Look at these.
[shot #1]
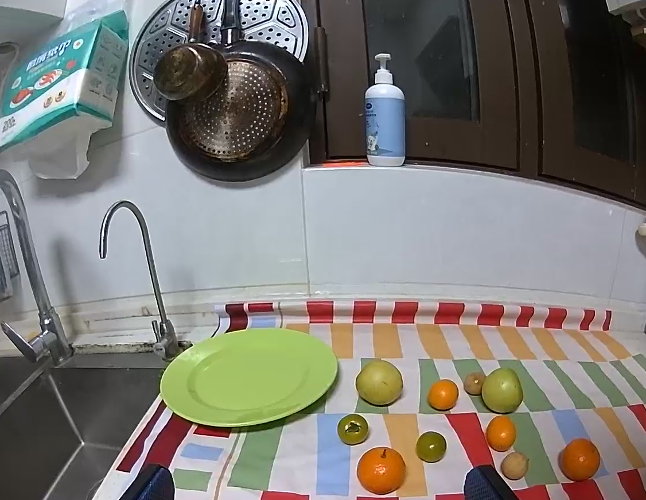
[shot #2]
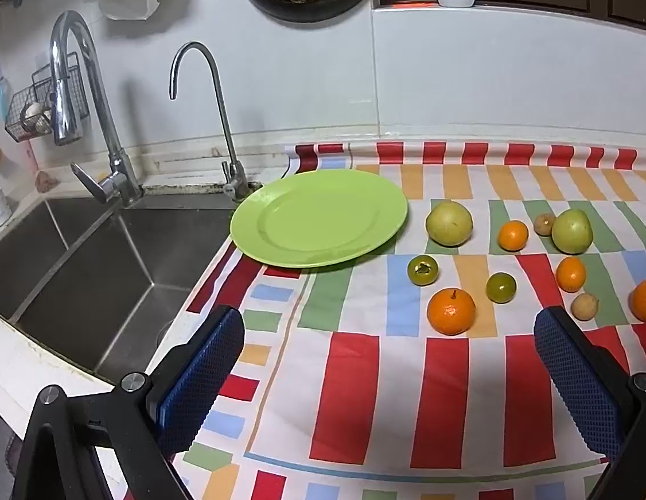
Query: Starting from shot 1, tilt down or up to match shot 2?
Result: down
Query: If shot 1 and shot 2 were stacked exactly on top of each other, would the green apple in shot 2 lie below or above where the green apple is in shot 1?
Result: above
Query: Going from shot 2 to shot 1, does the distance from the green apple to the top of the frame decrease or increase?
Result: increase
